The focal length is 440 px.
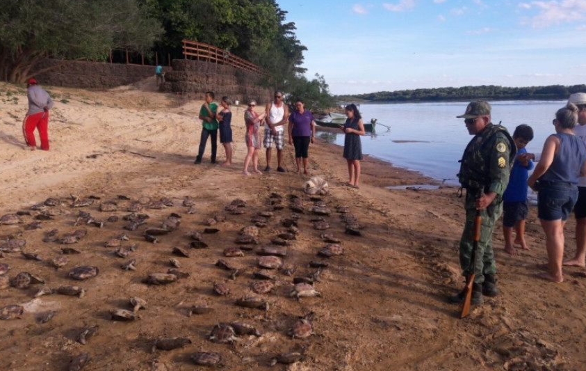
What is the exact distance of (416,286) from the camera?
4.65 meters

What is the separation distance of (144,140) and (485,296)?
11432 millimetres

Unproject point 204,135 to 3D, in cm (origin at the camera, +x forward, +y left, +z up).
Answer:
(1065, 216, 121)

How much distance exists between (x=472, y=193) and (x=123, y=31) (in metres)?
23.0

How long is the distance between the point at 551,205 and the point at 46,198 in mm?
7554

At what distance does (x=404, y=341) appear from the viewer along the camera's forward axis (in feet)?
11.8

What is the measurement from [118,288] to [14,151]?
7494mm

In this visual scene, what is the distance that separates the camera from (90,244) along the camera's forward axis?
5436mm

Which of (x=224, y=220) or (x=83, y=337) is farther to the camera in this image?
(x=224, y=220)

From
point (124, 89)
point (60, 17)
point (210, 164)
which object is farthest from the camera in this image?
point (124, 89)

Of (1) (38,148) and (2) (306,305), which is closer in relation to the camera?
(2) (306,305)

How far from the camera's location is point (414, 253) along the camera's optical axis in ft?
18.7

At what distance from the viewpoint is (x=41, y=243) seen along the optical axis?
541cm

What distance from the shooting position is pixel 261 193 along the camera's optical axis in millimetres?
8345

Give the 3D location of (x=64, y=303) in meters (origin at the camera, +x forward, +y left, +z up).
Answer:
(3.98, 2.08, -1.07)

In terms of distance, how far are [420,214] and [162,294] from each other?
5.02 metres

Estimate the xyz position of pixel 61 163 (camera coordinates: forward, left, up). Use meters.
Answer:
(9.80, 5.17, 0.48)

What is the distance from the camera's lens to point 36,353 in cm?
323

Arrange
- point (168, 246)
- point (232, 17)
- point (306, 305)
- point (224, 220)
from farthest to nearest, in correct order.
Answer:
point (232, 17), point (224, 220), point (168, 246), point (306, 305)

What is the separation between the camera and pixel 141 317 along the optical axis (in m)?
3.77

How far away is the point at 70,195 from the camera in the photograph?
24.8ft

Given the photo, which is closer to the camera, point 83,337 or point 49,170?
point 83,337

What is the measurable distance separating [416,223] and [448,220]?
34.7 inches
